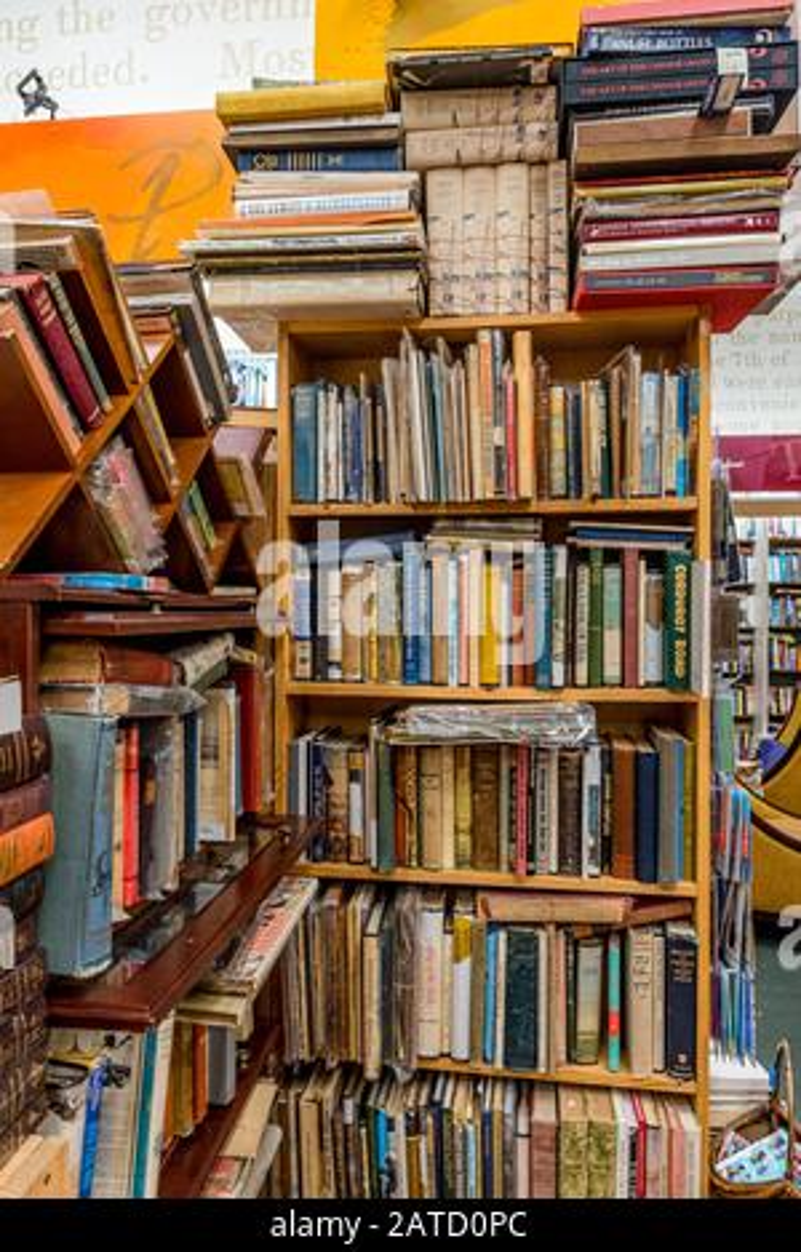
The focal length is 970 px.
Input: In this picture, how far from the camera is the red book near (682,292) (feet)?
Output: 4.7 feet
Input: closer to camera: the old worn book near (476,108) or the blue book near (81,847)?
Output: the blue book
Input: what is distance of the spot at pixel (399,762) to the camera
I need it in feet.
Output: 5.2 feet
